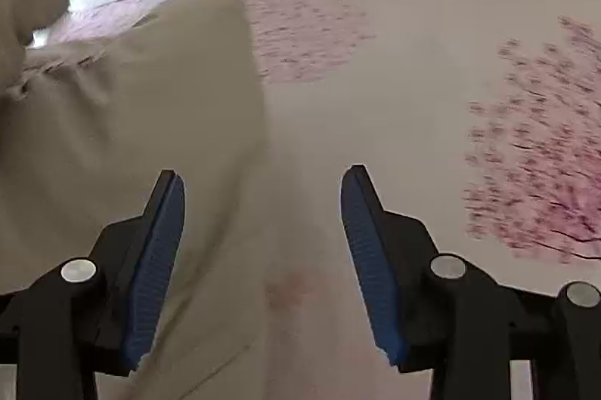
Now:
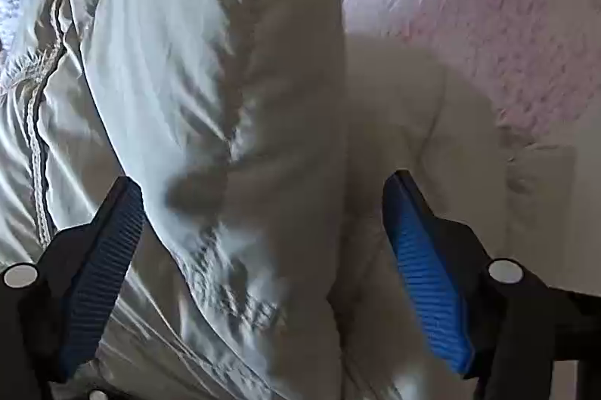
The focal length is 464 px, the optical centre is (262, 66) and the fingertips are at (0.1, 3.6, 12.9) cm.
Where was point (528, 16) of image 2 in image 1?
out of view
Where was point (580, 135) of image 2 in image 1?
[344, 73]
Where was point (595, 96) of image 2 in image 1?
[358, 45]
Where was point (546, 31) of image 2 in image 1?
[309, 6]
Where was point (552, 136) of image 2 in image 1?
[317, 79]
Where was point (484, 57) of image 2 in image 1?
[252, 34]
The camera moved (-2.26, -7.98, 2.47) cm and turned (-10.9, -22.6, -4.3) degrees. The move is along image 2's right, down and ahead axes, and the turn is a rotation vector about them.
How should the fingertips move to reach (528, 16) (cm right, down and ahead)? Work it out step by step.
In image 1: out of view, so can't triangulate
Depth by eye: about 29.7 cm
Right of the camera: about 19.4 cm
Down from the camera: about -3.7 cm
Offset = (right, down, depth) - fingertips = (19.4, -3.7, 29.7) - (0.1, 3.6, 12.9) = (19.3, -7.3, 16.8) cm
If I closed now, would that point be between the fingertips? no
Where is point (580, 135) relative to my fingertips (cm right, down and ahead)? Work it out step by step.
In image 1: (344, 73)
Lens distortion: too large to triangulate
Depth by eye: about 21.4 cm
Right of the camera: about 17.9 cm
Down from the camera: about 3.9 cm
Offset = (right, down, depth) - fingertips = (17.9, 3.9, 21.4) - (0.1, 3.6, 12.9) = (17.8, 0.3, 8.5) cm
If I closed now, would that point be between the fingertips? no
